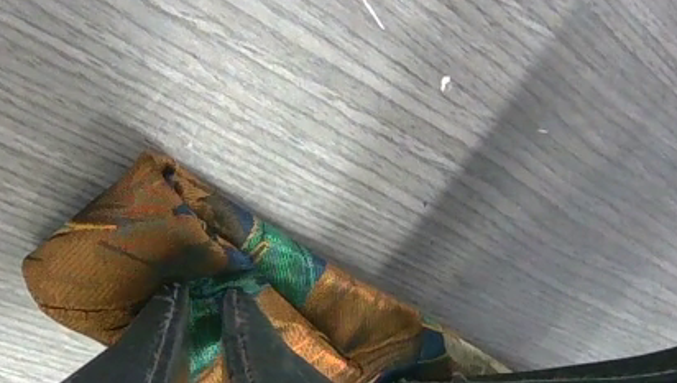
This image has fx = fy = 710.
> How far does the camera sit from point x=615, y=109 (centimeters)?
20.2 centimeters.
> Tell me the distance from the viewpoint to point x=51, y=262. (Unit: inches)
5.1 inches.
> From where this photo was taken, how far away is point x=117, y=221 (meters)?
0.130 meters.
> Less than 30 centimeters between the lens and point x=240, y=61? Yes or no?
Yes.
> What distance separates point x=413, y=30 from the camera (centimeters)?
15.9 centimeters.
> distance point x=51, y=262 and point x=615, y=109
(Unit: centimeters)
15.0 centimeters.
